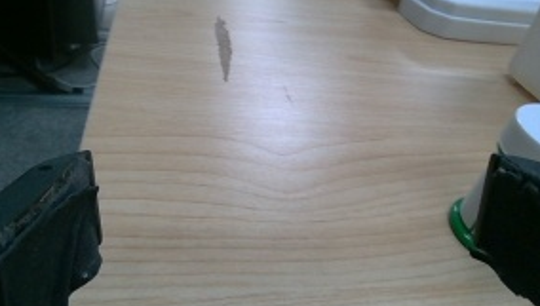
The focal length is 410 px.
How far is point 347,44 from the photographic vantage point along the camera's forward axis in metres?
0.314

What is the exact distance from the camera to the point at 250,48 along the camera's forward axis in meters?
0.279

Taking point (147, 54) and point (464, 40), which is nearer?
point (147, 54)

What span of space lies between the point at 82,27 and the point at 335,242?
3.945 feet

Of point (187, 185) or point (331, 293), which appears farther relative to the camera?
point (187, 185)

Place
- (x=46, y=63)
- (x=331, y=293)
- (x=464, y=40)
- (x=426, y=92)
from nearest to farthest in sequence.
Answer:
(x=331, y=293) < (x=426, y=92) < (x=464, y=40) < (x=46, y=63)

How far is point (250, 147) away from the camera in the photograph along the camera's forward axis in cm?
19.7

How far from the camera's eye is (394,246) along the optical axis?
0.545 feet

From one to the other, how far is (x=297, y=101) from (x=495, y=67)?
192mm

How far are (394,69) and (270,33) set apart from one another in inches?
3.60

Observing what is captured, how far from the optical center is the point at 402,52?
32.2 cm

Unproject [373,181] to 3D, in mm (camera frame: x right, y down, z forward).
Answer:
(48, 13, 195)

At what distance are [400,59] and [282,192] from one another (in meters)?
0.183

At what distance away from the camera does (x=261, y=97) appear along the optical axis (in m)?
0.233

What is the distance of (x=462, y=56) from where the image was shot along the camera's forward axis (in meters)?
0.339

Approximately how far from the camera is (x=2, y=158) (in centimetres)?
94.7

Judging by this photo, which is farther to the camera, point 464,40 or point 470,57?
point 464,40

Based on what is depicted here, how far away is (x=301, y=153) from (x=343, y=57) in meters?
0.120

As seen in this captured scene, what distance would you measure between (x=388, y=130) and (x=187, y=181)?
120 millimetres

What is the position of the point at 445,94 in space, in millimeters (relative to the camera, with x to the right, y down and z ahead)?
(116, -39, 281)

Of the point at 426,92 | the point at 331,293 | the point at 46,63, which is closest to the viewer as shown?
the point at 331,293

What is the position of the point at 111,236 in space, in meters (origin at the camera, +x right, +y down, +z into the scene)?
(-0.056, 0.030, 0.143)

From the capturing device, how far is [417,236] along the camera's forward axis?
6.81 inches
